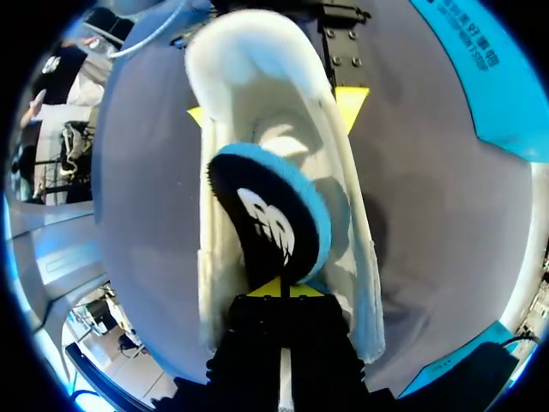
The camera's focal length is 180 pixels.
Of the spot at pixel x=398, y=245 and the spot at pixel x=355, y=103, the one sitting further away is the spot at pixel x=398, y=245.
The segment joining the spot at pixel x=355, y=103 and the spot at pixel x=190, y=266 has a length of 22 centimetres.
The estimated distance from the spot at pixel x=398, y=245 to the spot at pixel x=182, y=134 is 25 centimetres.
The distance from the spot at pixel x=406, y=88 to the spot at pixel x=177, y=185 is 26 centimetres.
Between the spot at pixel x=190, y=266 and the spot at pixel x=386, y=92, the one more in the foreground is the spot at pixel x=386, y=92.
The distance from the camera to the spot at pixel x=406, y=88 is 12 centimetres.
In this image, the depth of the spot at pixel x=182, y=134 is roughly 16 centimetres.
